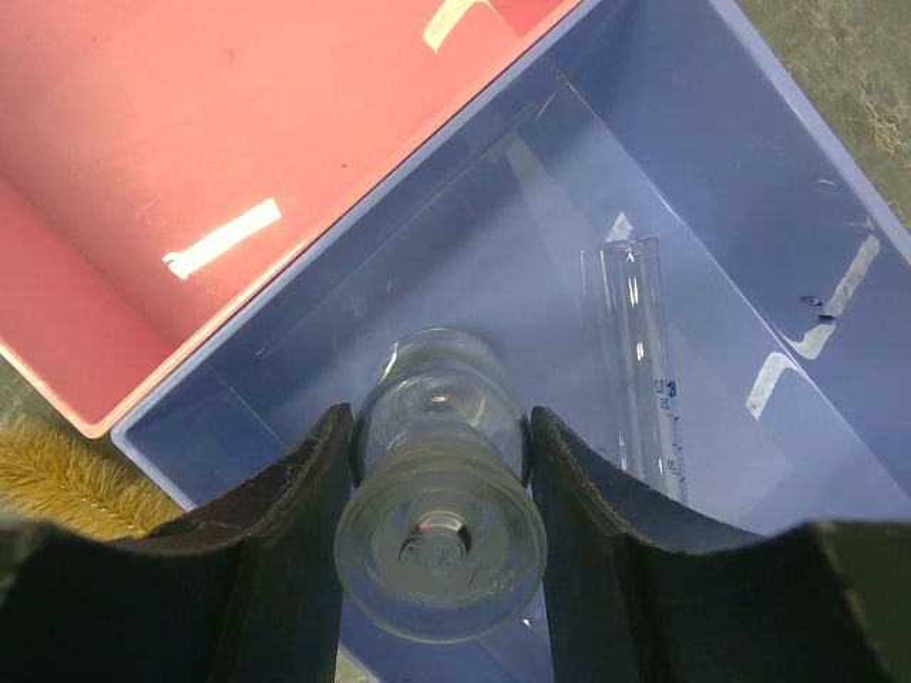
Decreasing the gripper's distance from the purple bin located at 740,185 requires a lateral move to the right.
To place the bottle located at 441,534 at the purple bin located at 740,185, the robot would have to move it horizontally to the right in the image.
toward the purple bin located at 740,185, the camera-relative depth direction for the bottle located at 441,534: farther
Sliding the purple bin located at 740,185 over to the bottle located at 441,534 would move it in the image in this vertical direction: down.
